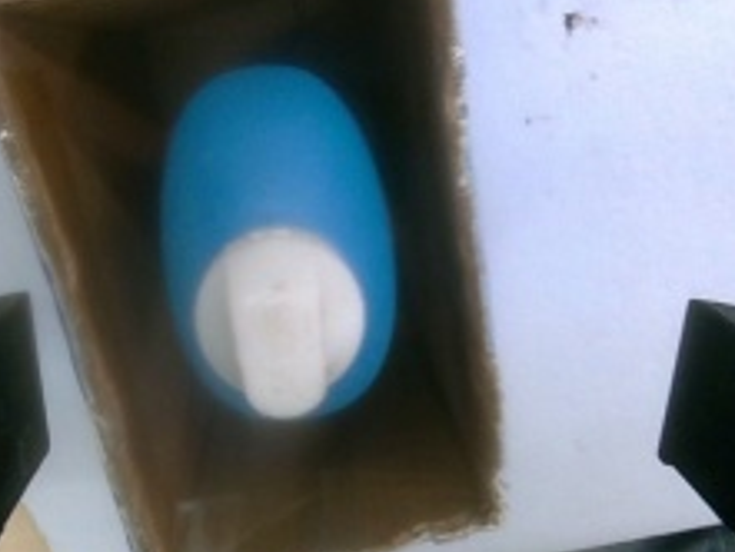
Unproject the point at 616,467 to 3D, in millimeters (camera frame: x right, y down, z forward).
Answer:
(123, 96, 373)

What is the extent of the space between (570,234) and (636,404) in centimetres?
9.3

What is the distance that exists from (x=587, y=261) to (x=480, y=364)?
0.187 m

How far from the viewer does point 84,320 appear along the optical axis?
0.167 m

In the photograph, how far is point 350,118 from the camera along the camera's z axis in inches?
6.68

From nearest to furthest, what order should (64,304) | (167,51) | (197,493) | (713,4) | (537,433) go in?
(64,304) → (197,493) → (167,51) → (713,4) → (537,433)

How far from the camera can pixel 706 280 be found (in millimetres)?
352

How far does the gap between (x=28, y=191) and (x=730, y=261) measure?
1.018 feet

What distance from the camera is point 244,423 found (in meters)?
0.242

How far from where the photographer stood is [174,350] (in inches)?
9.21

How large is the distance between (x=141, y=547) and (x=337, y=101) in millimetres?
124

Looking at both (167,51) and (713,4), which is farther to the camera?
(713,4)

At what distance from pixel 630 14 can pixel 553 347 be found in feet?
0.486

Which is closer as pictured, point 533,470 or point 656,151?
point 656,151

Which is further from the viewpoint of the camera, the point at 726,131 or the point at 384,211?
the point at 726,131

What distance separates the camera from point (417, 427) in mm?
228

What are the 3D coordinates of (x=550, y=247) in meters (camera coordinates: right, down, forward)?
(0.082, -0.012, 0.342)

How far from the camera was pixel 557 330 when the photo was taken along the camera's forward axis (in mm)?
352

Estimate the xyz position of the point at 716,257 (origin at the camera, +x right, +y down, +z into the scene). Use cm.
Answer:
(15.7, -0.8, 35.0)

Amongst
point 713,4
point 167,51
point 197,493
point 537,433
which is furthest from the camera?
point 537,433

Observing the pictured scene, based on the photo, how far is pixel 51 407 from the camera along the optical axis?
0.338m

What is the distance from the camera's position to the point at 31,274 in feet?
1.063

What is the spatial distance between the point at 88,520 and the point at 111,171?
22.2cm
